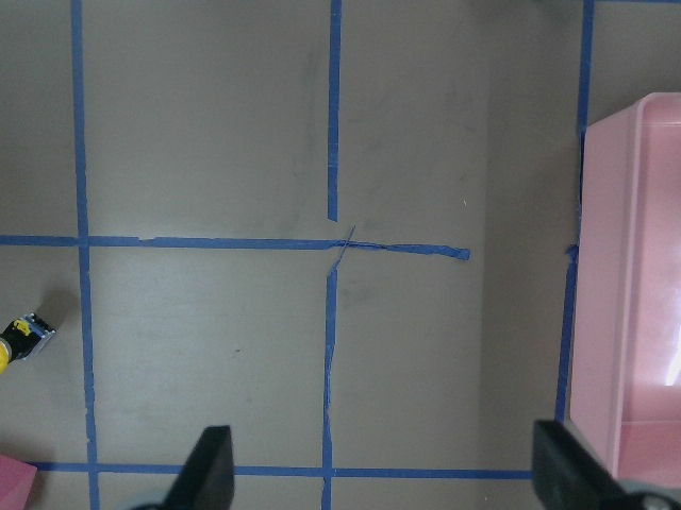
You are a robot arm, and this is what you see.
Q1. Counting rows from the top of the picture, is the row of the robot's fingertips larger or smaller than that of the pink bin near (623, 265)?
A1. larger

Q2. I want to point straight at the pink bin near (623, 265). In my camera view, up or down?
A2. up

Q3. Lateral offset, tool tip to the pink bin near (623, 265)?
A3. 210 mm to the right

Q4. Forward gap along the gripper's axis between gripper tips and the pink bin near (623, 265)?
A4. 239 mm

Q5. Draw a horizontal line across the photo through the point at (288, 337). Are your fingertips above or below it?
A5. below

